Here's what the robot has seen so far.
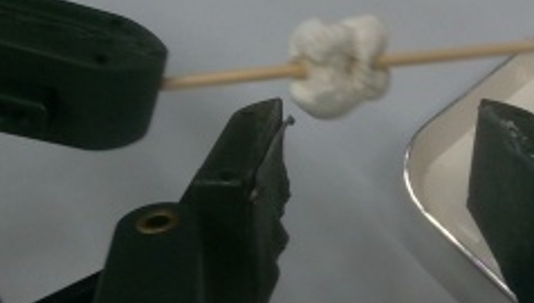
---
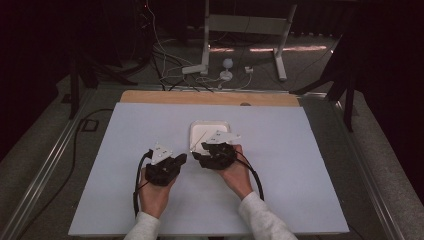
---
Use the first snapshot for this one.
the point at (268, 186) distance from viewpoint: 8.2 cm
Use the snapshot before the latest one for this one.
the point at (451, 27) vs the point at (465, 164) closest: the point at (465, 164)
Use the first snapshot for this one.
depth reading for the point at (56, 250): 21.7 cm
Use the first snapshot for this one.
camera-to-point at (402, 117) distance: 22.4 cm
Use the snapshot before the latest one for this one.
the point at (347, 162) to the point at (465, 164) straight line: 5.2 cm
